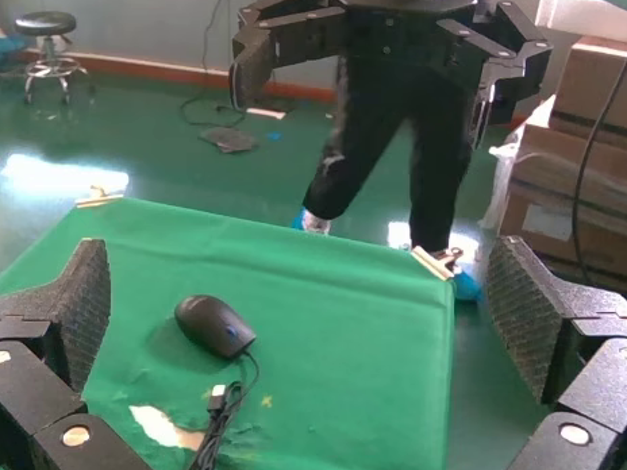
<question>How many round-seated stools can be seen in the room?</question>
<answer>There is one stool.</answer>
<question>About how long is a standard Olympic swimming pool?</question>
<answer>50 metres</answer>
<question>Compared with pixel (x=107, y=407), is pixel (x=274, y=251) closer to the camera? Format: JSON</question>
<answer>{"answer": false}</answer>
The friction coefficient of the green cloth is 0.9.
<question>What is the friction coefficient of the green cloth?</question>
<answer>0.9</answer>
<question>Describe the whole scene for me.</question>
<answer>A table covered with a green cloth has a black computer mouse and its bundled cable on it, with dark gripper fingers at either side of the view. Behind the table, someone in dark trousers and blue shoe covers stands on a shiny green floor, with another dark gripper in front of them. A stool is in the back left and cardboard boxes are stacked on the right.</answer>
